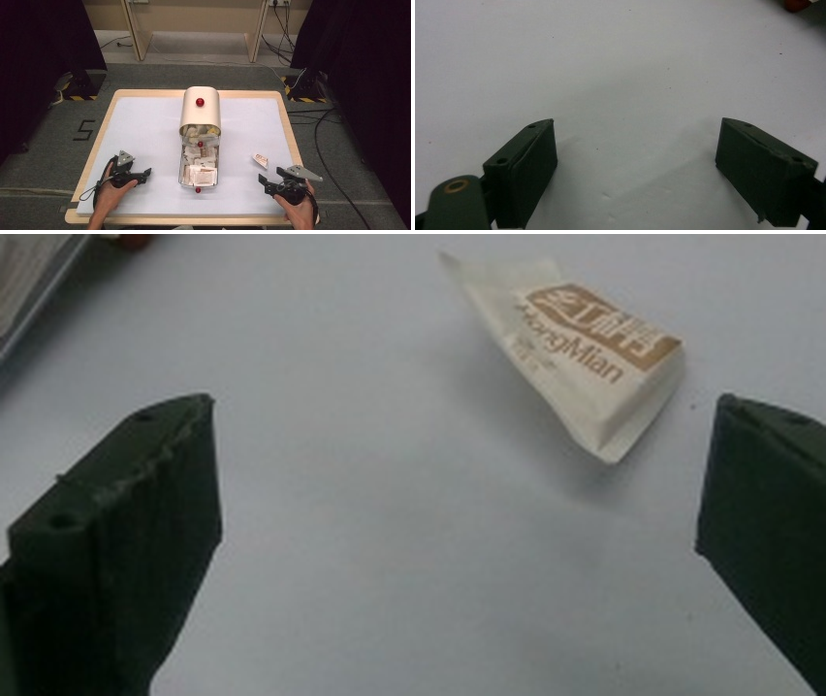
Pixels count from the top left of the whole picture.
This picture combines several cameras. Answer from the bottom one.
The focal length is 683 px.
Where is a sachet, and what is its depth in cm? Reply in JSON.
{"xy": [580, 347], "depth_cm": 17.0}
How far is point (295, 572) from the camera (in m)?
0.159
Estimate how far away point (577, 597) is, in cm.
14.5
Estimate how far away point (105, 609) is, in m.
0.066
